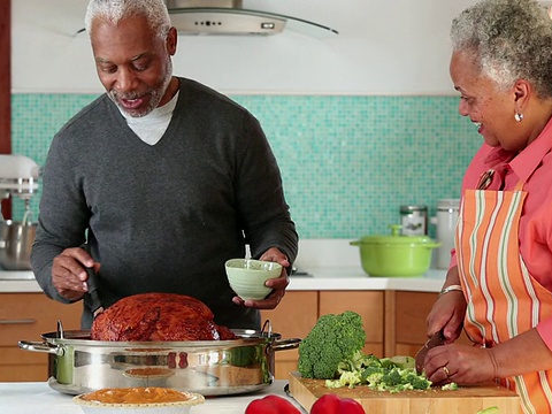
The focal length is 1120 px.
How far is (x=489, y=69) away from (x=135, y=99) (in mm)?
841

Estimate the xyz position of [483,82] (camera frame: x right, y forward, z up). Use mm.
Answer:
(366, 1968, 220)

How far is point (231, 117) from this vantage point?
8.67 feet

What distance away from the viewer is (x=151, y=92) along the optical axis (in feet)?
8.11

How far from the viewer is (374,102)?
15.2ft

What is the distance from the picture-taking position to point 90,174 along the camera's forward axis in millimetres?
2603

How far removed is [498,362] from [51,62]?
3.04 meters

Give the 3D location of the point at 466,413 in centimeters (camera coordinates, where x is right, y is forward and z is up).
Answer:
(31, 181, -34)

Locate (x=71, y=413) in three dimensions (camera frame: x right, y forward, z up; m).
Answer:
(-0.35, 1.92, -0.35)

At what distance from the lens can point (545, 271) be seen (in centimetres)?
195

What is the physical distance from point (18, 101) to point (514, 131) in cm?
292

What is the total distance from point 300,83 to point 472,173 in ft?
7.82

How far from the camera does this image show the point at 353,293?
13.3 feet

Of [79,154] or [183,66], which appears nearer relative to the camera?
[79,154]

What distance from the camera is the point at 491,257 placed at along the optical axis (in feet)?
6.55

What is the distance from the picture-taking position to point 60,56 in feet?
14.8

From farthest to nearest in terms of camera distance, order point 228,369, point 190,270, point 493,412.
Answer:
1. point 190,270
2. point 228,369
3. point 493,412

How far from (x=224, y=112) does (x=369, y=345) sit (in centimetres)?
165

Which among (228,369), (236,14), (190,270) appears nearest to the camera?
(228,369)

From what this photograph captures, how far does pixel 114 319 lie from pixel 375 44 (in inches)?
108

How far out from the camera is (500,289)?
2000 millimetres

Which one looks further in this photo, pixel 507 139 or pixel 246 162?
pixel 246 162

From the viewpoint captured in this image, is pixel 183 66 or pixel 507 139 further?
pixel 183 66
